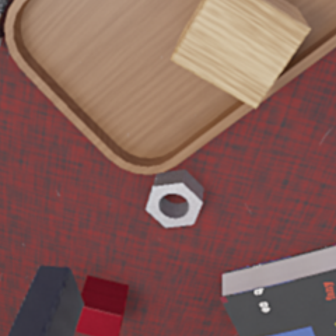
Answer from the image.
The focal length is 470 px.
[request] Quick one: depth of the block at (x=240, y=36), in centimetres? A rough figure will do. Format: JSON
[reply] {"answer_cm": 24}
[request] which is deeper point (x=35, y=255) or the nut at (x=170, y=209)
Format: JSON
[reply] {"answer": "point (x=35, y=255)"}
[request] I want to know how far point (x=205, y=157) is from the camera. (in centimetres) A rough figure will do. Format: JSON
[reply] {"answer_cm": 36}
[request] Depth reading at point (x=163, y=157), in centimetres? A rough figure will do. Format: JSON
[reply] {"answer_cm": 35}
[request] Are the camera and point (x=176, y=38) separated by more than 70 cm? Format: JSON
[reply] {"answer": false}
